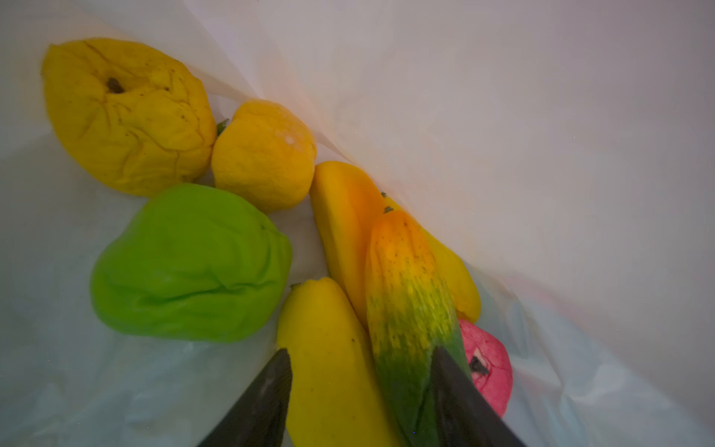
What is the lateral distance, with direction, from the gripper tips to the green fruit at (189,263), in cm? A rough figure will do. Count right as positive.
-7
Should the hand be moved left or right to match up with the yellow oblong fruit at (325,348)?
left
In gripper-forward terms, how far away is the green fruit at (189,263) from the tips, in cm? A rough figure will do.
2
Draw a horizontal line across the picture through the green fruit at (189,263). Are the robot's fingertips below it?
yes
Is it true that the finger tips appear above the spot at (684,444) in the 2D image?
yes
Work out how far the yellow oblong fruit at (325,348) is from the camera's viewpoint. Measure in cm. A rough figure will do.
13
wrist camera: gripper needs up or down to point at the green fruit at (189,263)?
up
